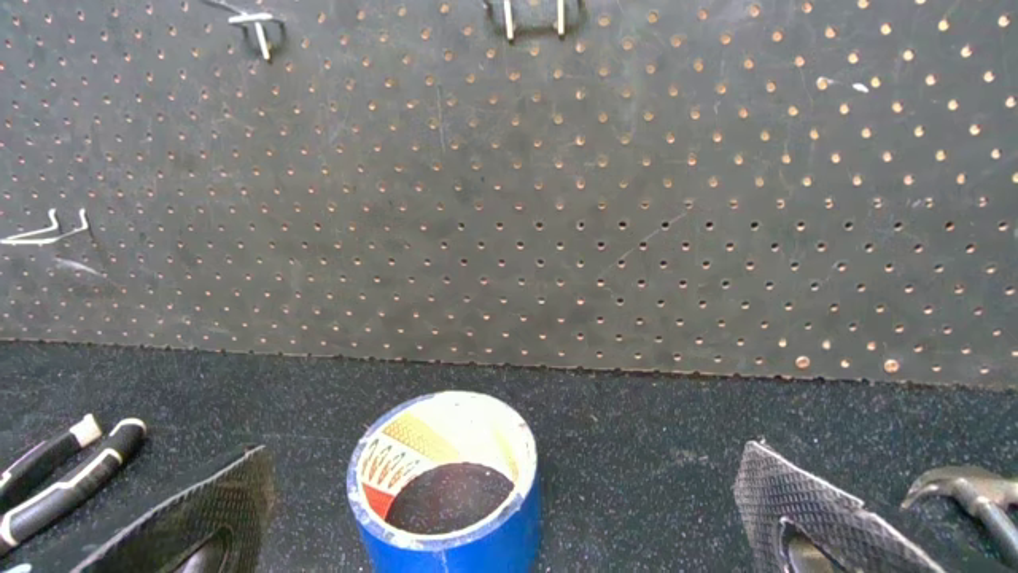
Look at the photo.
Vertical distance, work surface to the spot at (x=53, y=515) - 0.0 centimeters.
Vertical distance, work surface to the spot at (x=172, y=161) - 15.0 centimeters.
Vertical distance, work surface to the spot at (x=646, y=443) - 0.0 centimeters.
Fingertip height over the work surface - 15.5 centimeters.
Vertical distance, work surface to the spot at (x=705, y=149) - 14.6 centimeters.
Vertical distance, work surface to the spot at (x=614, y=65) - 19.3 centimeters.
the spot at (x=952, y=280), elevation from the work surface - 6.8 centimeters.
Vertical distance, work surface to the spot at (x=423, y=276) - 6.7 centimeters.
